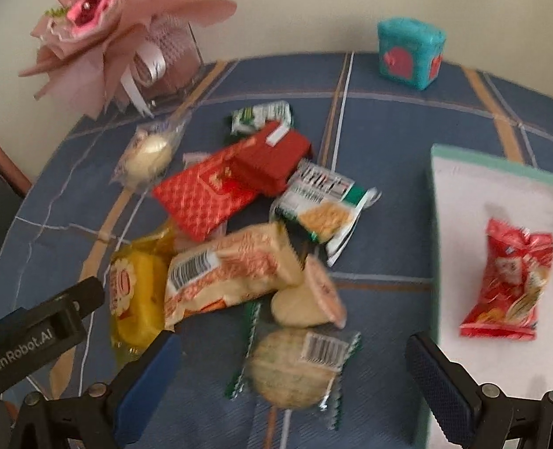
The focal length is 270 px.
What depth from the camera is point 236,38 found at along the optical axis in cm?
40.2

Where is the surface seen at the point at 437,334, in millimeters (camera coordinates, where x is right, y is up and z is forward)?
(94, -62, 129)

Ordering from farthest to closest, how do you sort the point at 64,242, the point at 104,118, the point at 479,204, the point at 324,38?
the point at 104,118 > the point at 324,38 > the point at 64,242 > the point at 479,204

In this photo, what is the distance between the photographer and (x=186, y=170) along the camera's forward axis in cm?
20.9

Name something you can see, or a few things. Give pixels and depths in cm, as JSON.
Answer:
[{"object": "teal box", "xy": [410, 53], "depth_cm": 25.7}, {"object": "red snack bag", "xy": [507, 282], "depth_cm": 12.0}, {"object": "round cookie pack", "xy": [291, 370], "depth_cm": 13.9}, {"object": "barcoded bread pack", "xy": [229, 278], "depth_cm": 16.6}, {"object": "red pack", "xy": [207, 190], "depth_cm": 20.3}, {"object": "teal-rimmed tray", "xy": [440, 286], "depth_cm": 13.6}]

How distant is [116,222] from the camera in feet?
0.870

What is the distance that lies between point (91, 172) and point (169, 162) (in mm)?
175

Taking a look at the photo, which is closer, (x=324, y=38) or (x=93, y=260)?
(x=93, y=260)

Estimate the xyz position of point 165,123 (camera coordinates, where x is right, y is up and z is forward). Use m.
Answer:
(-0.124, 0.115, 0.271)

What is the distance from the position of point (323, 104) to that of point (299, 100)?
0.032 meters

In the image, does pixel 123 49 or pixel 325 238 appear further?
pixel 123 49

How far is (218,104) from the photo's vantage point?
34.0 cm

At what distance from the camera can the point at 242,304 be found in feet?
0.611

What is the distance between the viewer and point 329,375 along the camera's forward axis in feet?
0.442

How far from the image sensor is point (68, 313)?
81 mm

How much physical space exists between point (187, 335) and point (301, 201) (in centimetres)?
13.1

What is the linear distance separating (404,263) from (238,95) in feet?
0.998

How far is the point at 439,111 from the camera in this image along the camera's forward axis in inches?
10.10
